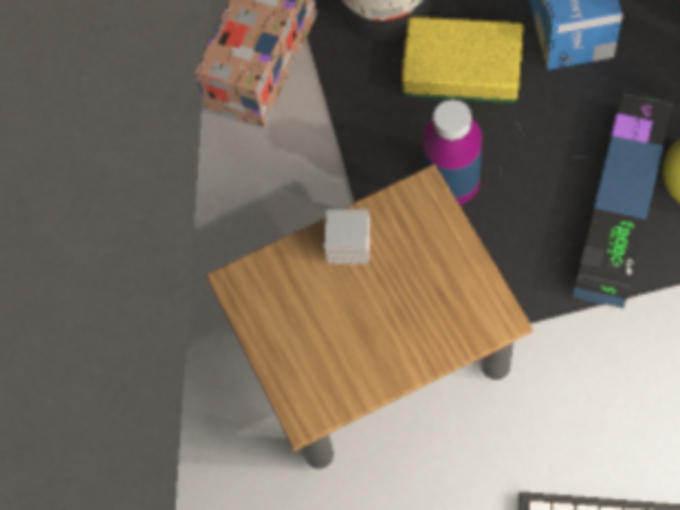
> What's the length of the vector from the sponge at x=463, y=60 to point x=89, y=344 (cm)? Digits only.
105
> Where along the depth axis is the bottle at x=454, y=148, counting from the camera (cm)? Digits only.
127
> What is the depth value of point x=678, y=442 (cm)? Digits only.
126
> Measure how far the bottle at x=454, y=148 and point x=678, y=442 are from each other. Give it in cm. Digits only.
31
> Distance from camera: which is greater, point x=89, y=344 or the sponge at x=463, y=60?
point x=89, y=344
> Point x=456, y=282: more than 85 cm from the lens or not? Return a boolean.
true
